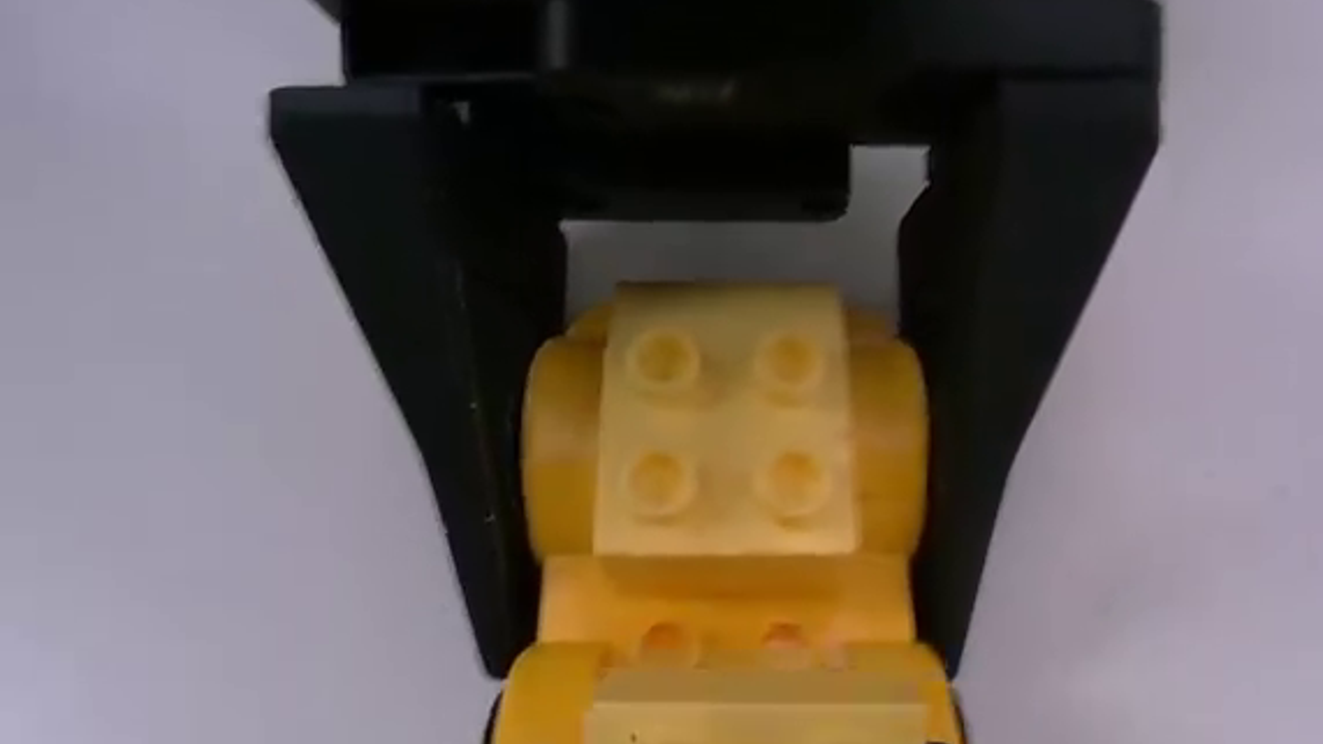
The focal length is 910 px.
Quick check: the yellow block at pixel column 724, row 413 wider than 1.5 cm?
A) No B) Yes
B)

